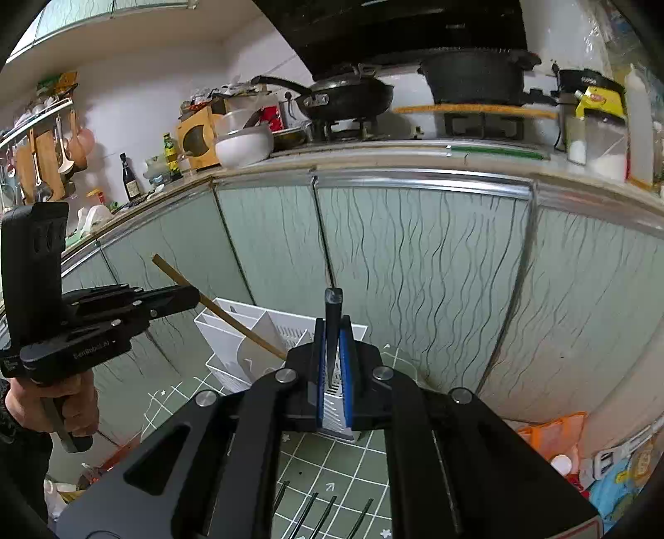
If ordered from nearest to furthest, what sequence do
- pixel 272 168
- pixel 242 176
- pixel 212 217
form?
pixel 272 168, pixel 242 176, pixel 212 217

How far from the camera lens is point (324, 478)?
10.42 inches

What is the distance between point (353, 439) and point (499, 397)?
48.6cm

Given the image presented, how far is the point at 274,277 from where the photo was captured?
2.794ft

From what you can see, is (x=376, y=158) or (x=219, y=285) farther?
(x=219, y=285)

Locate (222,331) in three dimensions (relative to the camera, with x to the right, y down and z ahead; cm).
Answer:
(-13.9, 8.6, 30.4)

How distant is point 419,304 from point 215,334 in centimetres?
43.2

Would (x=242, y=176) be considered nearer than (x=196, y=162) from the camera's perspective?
Yes

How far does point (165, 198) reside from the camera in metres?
0.67

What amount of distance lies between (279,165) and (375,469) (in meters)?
0.65

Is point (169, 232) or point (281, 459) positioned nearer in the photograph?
point (281, 459)

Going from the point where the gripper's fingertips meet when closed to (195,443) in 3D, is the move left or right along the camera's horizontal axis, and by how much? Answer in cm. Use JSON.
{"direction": "left", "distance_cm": 3.6}

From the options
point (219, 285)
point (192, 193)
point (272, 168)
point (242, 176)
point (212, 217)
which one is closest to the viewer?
point (272, 168)

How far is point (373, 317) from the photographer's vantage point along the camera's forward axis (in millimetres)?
666

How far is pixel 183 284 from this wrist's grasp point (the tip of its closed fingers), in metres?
0.12

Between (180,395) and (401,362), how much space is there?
446mm

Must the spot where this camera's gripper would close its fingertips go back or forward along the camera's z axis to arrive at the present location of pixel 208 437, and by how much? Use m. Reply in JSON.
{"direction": "back", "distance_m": 0.077}

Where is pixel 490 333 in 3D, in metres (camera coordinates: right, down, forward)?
(0.352, 0.150, 0.465)

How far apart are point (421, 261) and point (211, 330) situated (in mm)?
403

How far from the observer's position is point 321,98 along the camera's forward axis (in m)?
0.60

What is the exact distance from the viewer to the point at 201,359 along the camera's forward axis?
873mm

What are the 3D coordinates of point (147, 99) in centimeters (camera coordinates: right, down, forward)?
(-94.8, -86.3, 85.3)

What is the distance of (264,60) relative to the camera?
102.3 cm

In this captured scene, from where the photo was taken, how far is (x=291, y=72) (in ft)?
3.28

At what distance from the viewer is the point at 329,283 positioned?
699 mm

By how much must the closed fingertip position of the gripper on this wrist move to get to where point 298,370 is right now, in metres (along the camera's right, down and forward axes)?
(-0.012, 0.001, -0.043)
